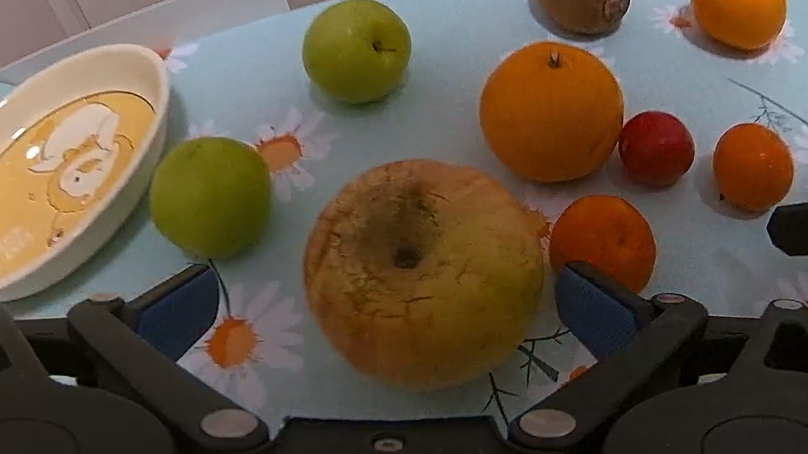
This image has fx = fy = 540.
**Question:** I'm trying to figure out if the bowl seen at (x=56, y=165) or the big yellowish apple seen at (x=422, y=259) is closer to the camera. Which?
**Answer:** the big yellowish apple

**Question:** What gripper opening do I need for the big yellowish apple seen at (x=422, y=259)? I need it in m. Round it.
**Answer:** 0.07 m

